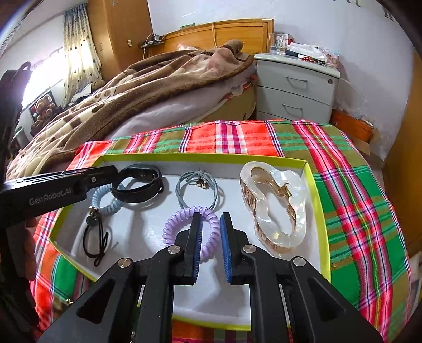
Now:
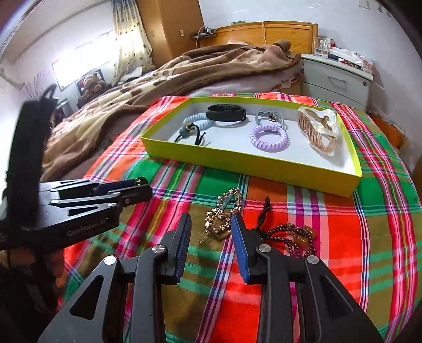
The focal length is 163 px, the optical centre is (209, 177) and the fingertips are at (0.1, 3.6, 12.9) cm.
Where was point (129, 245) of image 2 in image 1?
out of view
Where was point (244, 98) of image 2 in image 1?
[165, 150]
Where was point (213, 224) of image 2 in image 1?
out of view
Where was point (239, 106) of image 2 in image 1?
[157, 166]
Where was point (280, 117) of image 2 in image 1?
[213, 182]
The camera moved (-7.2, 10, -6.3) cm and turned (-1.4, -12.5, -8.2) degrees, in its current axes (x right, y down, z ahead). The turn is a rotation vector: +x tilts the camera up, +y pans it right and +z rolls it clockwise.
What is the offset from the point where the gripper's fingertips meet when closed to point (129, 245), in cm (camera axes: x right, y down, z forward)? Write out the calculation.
Match in image 1: out of view, so can't triangulate
Depth by eye ≈ 13.9 cm
Right of the camera ≈ -8.2 cm
Down from the camera ≈ 6.9 cm
Offset = (right, down, depth) − fingertips = (-8.2, 6.9, 13.9) − (0.1, 3.6, 12.9) = (-8.3, 3.3, 1.0) cm
Would the fingertips close on that exact spot? no
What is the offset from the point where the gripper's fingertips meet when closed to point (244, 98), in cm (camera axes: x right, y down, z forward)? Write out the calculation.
Match in image 1: (165, 150)
Lens distortion: too large to triangulate
Depth by eye ≈ 25.3 cm
Right of the camera ≈ 6.0 cm
Down from the camera ≈ -13.7 cm
Offset = (right, down, depth) − fingertips = (6.0, -13.7, 25.3) − (0.1, 3.6, 12.9) = (5.9, -17.3, 12.4) cm
Would the fingertips close on that exact spot? no
